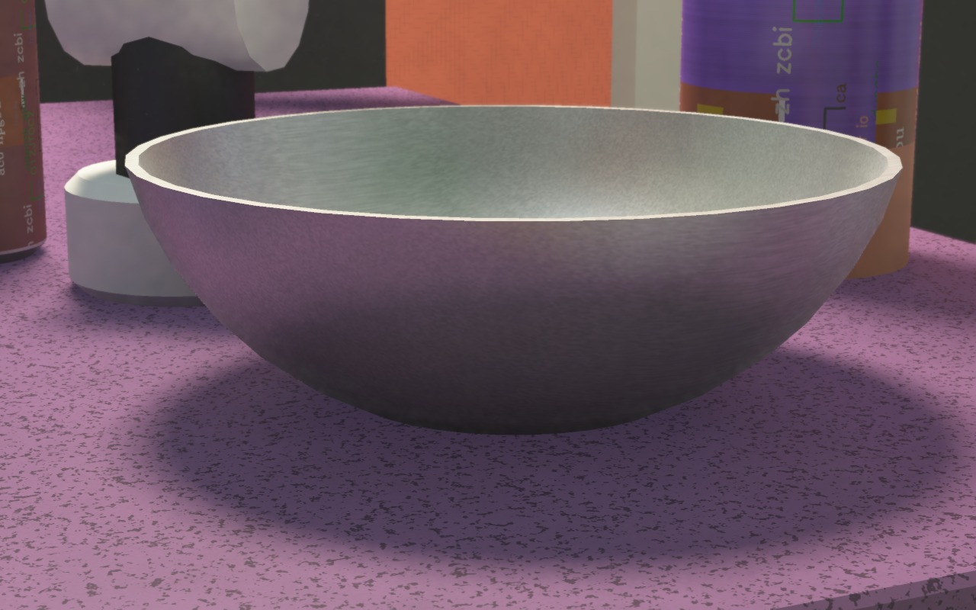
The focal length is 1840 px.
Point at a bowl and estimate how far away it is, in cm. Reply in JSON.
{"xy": [512, 284], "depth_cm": 35.8}
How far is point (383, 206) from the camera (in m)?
0.512
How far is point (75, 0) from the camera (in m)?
0.528
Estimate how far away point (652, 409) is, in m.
0.408
